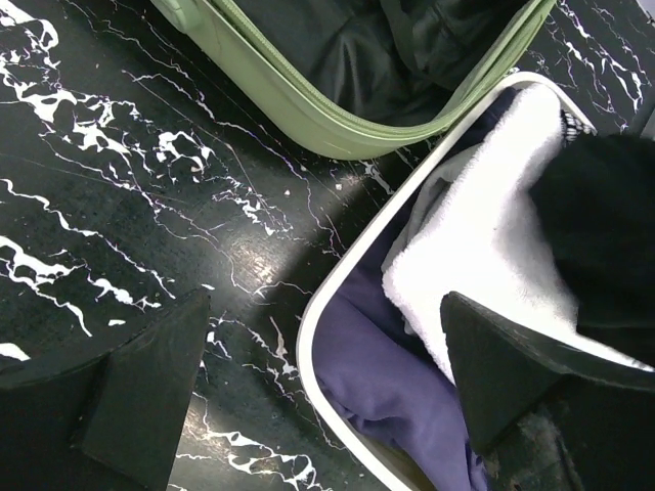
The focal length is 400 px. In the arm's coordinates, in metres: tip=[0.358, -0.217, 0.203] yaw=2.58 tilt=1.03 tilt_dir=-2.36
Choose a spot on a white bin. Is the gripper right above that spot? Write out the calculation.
White bin: pixel (390, 464)
Going straight down, the gripper lands at: (242, 299)
Error right in the picture ~ 0.103 m
Error up in the picture ~ -0.121 m
Picture right, in the arm's axes = (cos(yaw), sin(yaw)) = (cos(2.58), sin(2.58)) = (-0.846, 0.533)
Picture up, in the arm's axes = (-sin(yaw), cos(yaw)) = (-0.533, -0.846)
Move = error right * picture right + error up * picture up = 0.103 * (-0.846, 0.533) + (-0.121) * (-0.533, -0.846) = (-0.023, 0.157) m
Target = tip + move = (0.358, -0.217) + (-0.023, 0.157) = (0.335, -0.060) m
Length of the move = sqrt((-0.023)**2 + 0.157**2) = 0.159 m
Lined up (within 0.02 m)? 0.159 >= 0.02, so no
